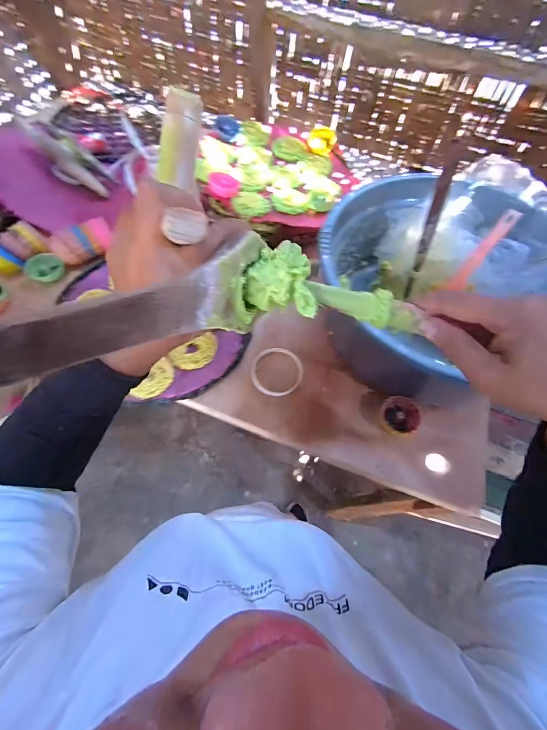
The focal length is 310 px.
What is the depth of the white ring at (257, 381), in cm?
54.3
